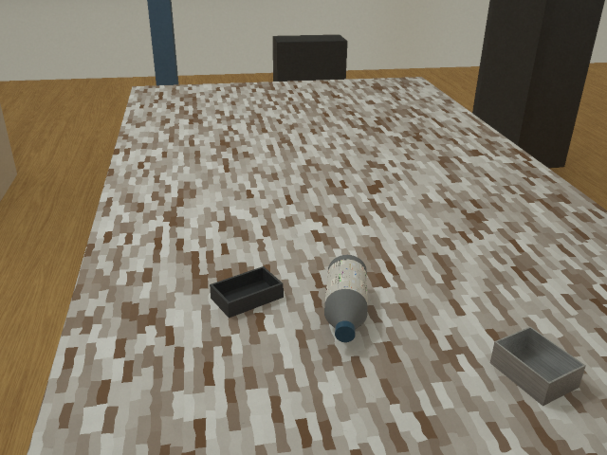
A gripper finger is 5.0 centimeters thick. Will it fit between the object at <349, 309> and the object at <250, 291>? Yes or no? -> Yes.
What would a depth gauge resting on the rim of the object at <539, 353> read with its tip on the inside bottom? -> Around 3.8 centimeters.
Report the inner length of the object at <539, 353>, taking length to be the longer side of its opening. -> Around 9.2 centimeters.
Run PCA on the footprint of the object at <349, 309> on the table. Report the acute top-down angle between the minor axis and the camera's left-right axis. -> Around 4°.
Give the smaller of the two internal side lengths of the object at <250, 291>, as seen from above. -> Around 5.7 centimeters.
